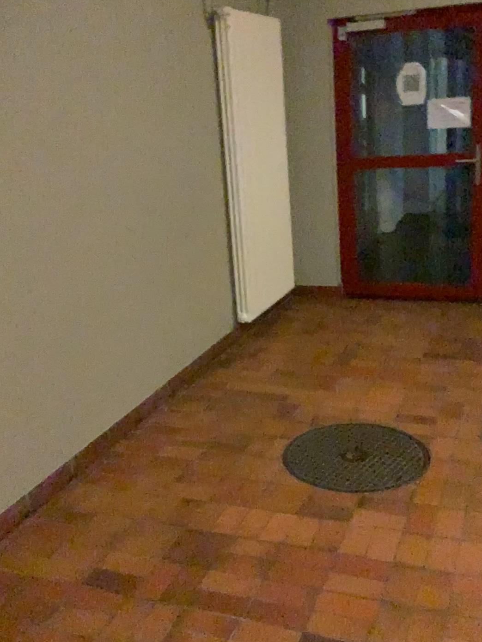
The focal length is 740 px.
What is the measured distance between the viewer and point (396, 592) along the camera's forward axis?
2.43m

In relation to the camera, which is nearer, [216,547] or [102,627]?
[102,627]

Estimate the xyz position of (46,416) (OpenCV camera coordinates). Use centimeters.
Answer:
(-83, 41, 320)

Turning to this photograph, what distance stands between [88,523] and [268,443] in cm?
96

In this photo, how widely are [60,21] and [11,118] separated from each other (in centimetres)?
56

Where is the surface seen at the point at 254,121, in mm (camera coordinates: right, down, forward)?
(91, -1330, 4853)

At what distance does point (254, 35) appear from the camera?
4.83m

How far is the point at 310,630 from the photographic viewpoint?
2.30m

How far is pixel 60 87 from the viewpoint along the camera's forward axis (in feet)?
10.3

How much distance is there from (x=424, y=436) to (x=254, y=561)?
1192 mm

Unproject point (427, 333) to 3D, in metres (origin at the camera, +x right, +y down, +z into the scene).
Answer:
(1.22, 0.08, 4.82)

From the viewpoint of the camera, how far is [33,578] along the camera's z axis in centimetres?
265

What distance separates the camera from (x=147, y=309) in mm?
3977

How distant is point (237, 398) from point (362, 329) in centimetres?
127

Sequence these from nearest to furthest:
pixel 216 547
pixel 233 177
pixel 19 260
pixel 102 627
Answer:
pixel 102 627 → pixel 216 547 → pixel 19 260 → pixel 233 177

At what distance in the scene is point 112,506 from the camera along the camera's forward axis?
3.07 meters

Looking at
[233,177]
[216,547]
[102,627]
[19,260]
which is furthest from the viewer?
[233,177]

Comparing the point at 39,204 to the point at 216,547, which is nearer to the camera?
the point at 216,547

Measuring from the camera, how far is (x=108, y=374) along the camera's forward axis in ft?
12.0

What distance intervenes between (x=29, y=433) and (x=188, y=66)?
93.4 inches

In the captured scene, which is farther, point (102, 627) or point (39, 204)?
point (39, 204)

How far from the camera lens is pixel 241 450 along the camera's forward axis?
348cm

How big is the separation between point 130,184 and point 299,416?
57.9 inches
